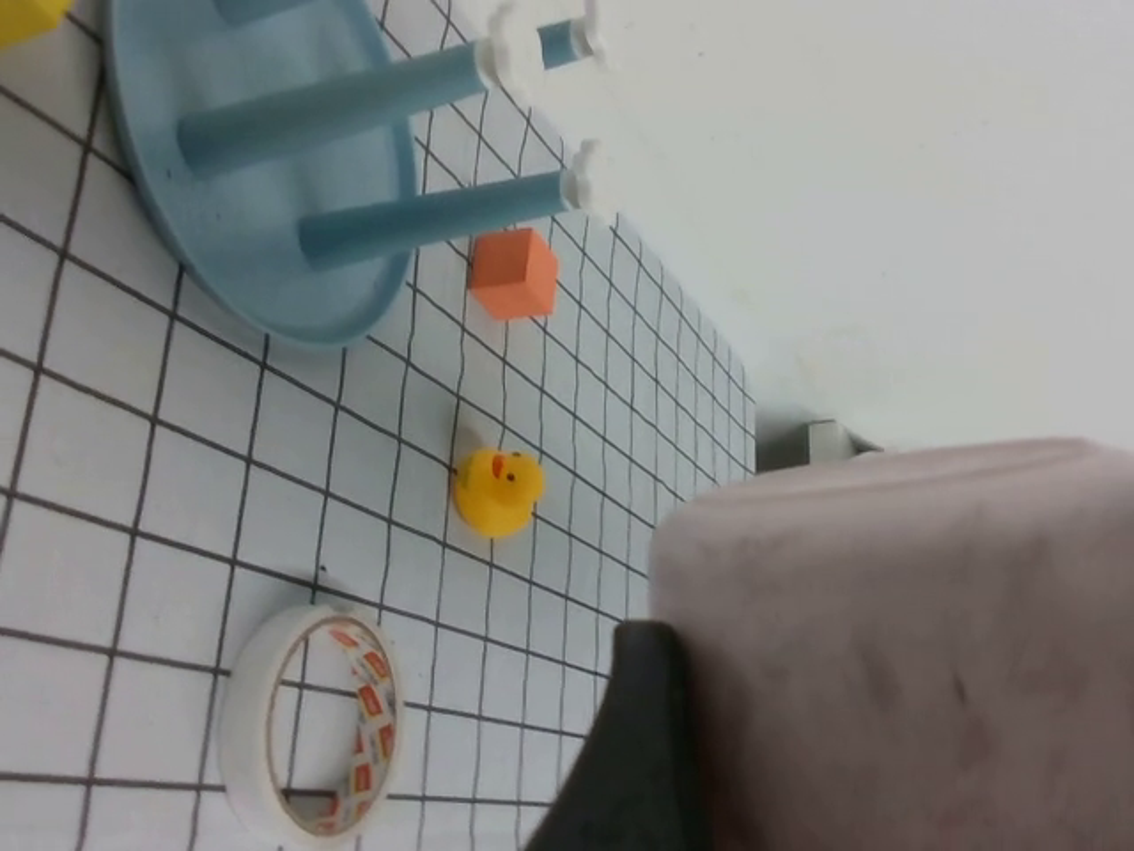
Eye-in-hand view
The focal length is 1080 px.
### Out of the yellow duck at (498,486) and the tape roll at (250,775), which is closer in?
The tape roll is nearer the lens.

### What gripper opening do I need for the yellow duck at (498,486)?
About 0.044 m.

